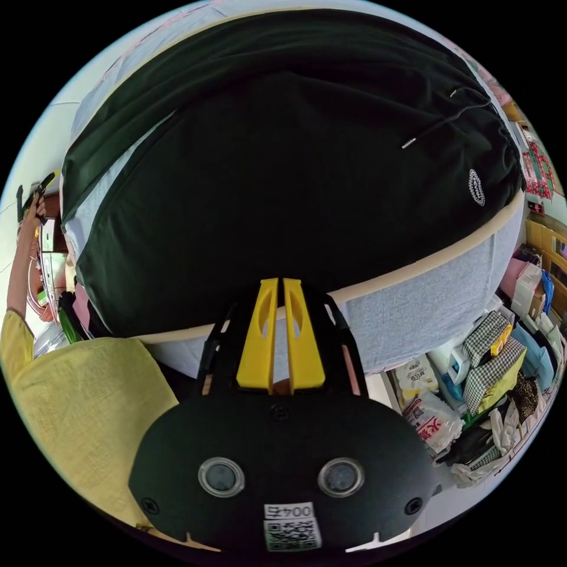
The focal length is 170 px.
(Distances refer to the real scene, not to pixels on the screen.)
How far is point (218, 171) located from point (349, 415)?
0.490ft

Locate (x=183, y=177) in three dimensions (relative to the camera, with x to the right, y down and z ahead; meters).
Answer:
(-0.075, -0.083, 0.095)

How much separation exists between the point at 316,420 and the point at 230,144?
152 millimetres

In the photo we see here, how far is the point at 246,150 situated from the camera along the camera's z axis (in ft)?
0.28

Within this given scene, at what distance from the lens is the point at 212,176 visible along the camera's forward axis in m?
0.10

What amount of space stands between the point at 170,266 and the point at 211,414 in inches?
5.29

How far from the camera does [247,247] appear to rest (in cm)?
12.8

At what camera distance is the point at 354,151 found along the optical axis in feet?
0.27

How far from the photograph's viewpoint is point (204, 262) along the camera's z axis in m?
0.13

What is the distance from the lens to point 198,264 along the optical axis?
134mm

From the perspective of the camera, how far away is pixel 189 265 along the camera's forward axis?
0.436ft

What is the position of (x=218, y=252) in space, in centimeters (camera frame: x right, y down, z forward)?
(-5.4, -2.9, 13.2)

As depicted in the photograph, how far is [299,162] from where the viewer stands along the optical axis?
0.297 feet

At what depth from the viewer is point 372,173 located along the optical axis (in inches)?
3.56

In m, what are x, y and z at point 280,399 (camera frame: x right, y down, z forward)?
(0.000, 0.038, 0.048)
